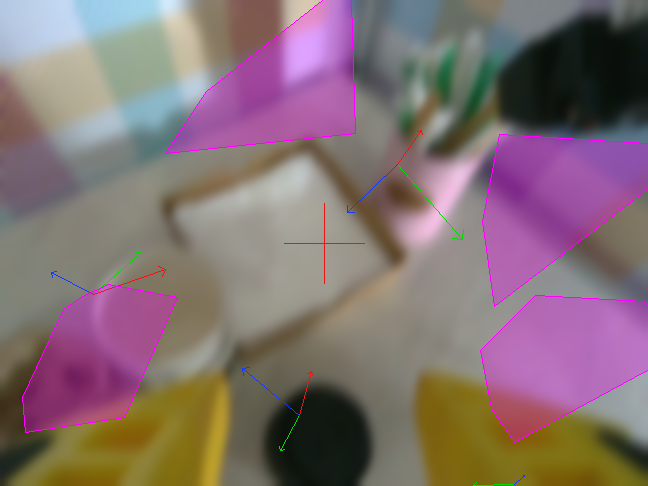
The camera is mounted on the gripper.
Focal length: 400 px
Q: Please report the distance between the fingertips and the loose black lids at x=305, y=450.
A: Looks like 26.4 cm.
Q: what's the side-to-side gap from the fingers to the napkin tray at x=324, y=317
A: Should be 0.7 cm to the right.
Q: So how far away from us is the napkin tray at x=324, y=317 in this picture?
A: Roughly 43.2 cm.
